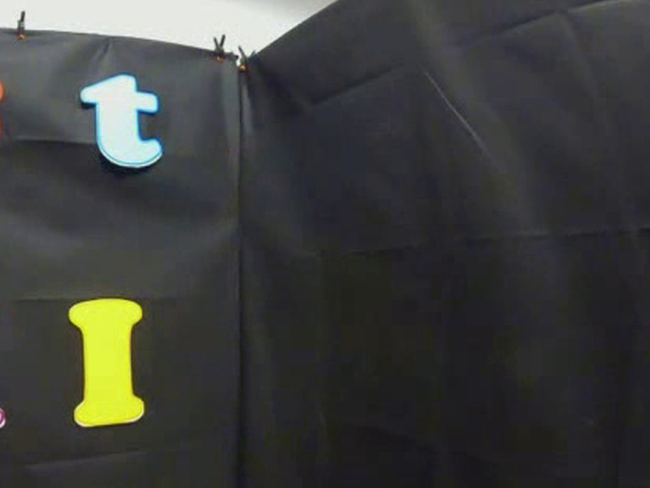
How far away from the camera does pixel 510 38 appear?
25.35 inches

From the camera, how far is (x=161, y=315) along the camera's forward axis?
1.020 metres

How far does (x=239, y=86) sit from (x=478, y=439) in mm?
1087

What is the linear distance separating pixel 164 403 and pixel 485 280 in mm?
723

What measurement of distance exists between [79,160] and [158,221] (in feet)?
0.759

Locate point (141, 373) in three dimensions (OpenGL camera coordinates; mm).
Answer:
(-378, -306, -967)

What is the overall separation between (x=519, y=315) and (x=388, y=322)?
0.248 meters

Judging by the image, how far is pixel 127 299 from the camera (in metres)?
0.977

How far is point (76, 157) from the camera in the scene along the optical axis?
961mm

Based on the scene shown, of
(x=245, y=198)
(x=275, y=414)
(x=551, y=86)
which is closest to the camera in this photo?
(x=551, y=86)

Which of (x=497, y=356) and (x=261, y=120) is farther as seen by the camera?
(x=261, y=120)

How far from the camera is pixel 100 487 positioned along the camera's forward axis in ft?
2.812

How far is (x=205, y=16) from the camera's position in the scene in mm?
1301

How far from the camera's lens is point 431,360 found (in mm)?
737

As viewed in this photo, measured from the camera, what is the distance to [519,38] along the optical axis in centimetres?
63.3

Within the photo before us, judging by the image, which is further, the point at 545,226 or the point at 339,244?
the point at 339,244

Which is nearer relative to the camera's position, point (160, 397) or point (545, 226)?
point (545, 226)

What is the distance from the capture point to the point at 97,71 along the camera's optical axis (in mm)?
1032

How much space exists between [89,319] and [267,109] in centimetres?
67.8

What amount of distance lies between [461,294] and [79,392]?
29.38 inches

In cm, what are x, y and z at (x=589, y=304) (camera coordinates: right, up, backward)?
(33.2, -6.4, -55.9)

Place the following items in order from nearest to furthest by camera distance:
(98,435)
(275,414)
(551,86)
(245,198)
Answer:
(551,86) < (98,435) < (275,414) < (245,198)

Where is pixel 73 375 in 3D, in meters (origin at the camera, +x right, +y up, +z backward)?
(-0.492, -0.291, -0.873)
